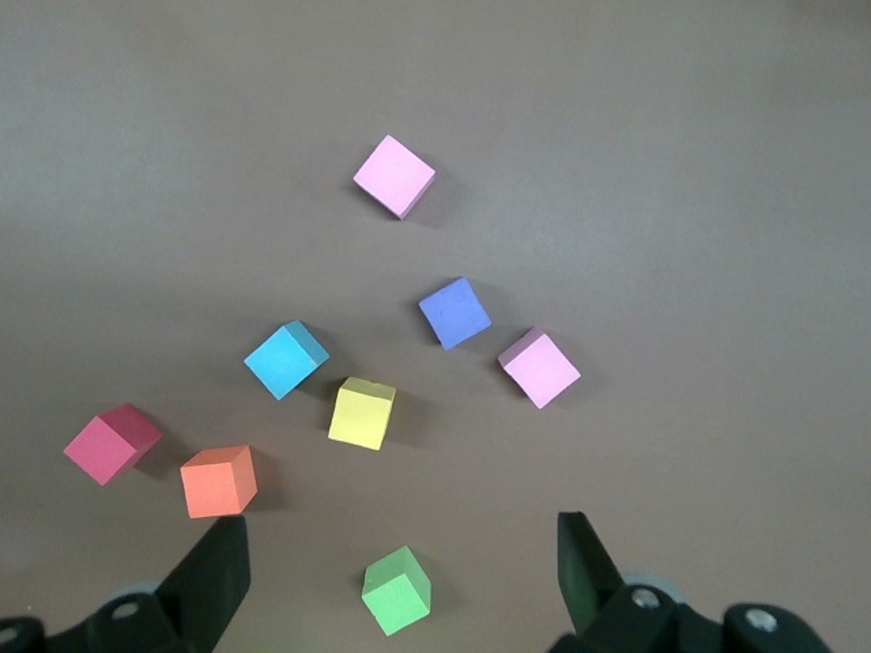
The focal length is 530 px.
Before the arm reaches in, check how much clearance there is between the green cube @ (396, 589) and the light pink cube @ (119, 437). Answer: 293 mm.
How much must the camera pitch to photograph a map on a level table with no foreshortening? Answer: 7 degrees.
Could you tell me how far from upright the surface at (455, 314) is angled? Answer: 89 degrees.
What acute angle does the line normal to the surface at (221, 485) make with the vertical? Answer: 1 degree.
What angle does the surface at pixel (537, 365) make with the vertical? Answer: 89 degrees.
